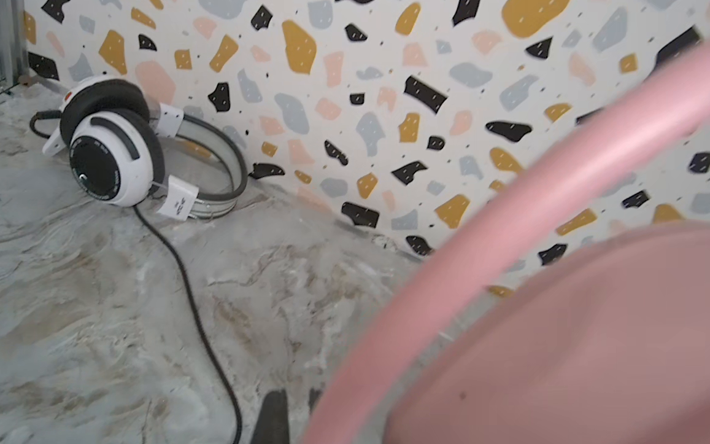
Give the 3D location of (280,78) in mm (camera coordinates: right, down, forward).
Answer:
(-97, -170, 503)

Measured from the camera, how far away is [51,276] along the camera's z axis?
36.2 cm

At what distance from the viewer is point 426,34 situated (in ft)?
1.497

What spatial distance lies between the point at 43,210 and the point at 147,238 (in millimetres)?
108

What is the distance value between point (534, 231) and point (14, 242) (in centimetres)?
47.1

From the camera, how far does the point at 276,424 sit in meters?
0.083

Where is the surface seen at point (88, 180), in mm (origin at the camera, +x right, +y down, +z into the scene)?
(-281, -40, 400)

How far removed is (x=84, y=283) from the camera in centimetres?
37.3

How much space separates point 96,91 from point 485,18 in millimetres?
422

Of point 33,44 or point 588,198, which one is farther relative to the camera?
point 33,44

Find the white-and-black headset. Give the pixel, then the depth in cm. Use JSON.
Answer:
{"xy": [111, 157], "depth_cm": 37.9}

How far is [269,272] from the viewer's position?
0.479 m

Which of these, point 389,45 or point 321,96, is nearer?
point 389,45

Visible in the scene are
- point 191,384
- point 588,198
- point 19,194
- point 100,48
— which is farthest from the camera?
point 100,48

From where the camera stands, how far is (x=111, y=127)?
1.256ft

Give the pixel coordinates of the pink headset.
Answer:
(647,371)

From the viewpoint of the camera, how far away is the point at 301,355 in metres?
0.433

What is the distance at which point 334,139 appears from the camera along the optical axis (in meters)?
0.549

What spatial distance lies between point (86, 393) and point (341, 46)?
40.8 cm
